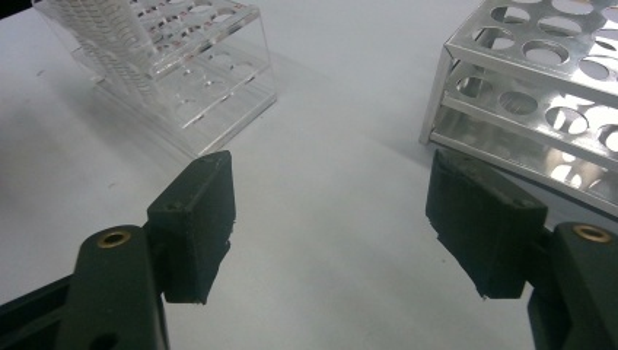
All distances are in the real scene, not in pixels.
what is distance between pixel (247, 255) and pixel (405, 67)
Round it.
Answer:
~20 centimeters.
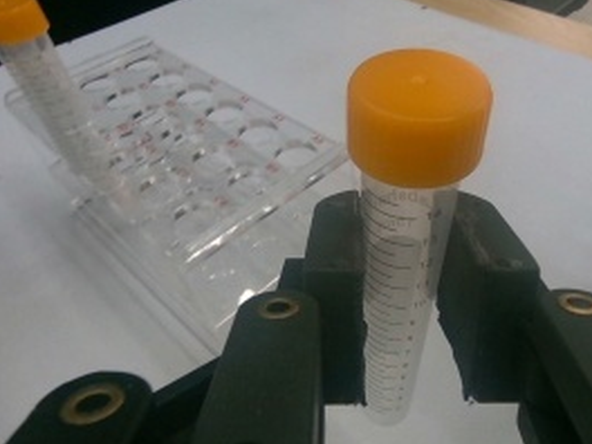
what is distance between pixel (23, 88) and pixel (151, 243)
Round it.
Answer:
~10 centimeters.
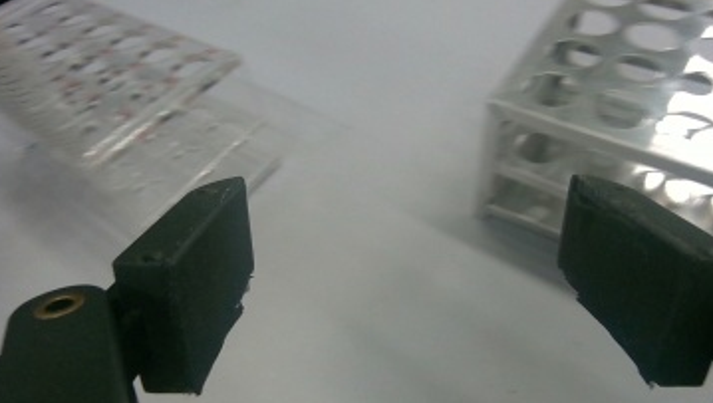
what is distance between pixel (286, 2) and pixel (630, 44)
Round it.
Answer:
~28 centimeters.
